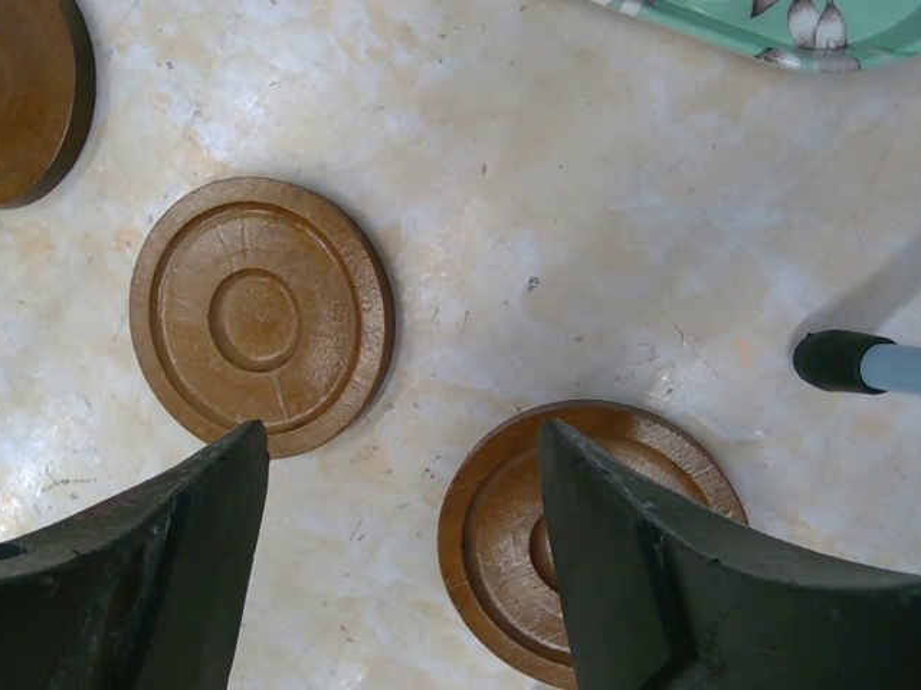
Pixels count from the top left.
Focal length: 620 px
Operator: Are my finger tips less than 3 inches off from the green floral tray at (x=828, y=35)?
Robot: No
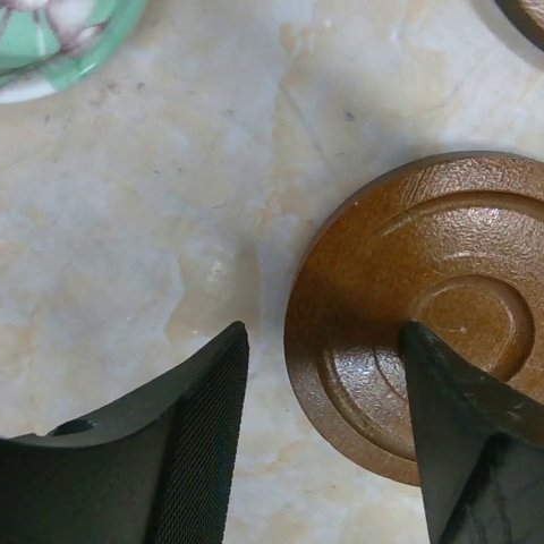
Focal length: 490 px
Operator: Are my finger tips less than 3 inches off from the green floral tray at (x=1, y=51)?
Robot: No
